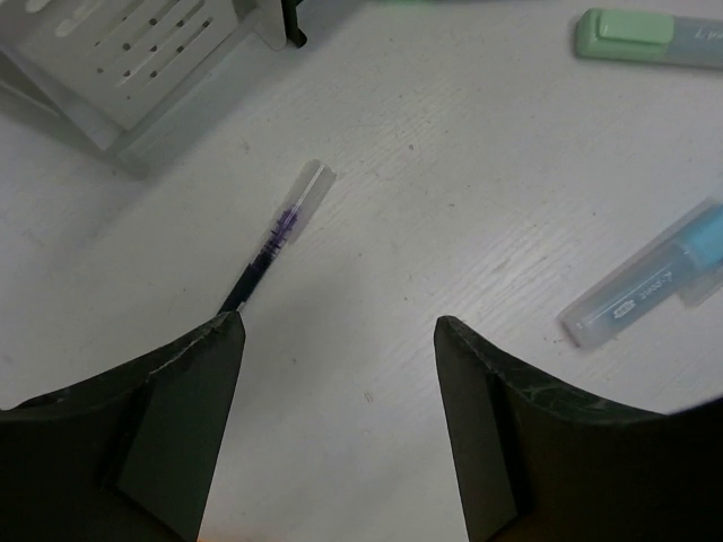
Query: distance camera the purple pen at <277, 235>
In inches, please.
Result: 9.2
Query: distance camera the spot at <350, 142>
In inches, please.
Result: 9.3
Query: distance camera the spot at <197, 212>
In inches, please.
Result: 9.2
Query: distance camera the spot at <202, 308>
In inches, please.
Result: 9.2
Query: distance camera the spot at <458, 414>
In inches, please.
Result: 4.5
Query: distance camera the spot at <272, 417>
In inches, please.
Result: 9.4
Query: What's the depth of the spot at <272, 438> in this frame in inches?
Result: 9.4
